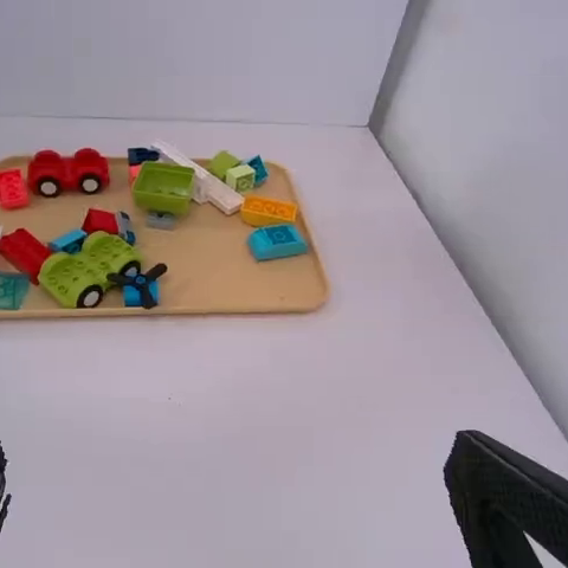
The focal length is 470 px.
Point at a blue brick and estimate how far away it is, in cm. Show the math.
Position in the image: (277, 241)
Edge pixels: (249, 246), (303, 238)
Size in pixels = sqrt((303 - 249)^2 + (246 - 238)^2) = 55 px
Physical size ≈ 6.2 cm
Depth = focal length * physical size / size in pixels = 470 * 6.2 / 55 = 53.0 cm
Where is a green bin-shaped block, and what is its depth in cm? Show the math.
Position in the image: (165, 187)
Edge pixels: (133, 184), (192, 193)
Size in pixels = sqrt((192 - 133)^2 + (193 - 184)^2) = 60 px
Physical size ≈ 7.0 cm
Depth = focal length * physical size / size in pixels = 470 * 7.0 / 60 = 54.8 cm
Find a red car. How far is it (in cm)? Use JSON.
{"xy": [69, 173], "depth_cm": 55.9}
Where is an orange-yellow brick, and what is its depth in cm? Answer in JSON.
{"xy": [270, 210], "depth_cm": 55.3}
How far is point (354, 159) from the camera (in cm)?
70.6
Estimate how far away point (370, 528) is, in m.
0.343
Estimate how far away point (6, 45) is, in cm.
62.0
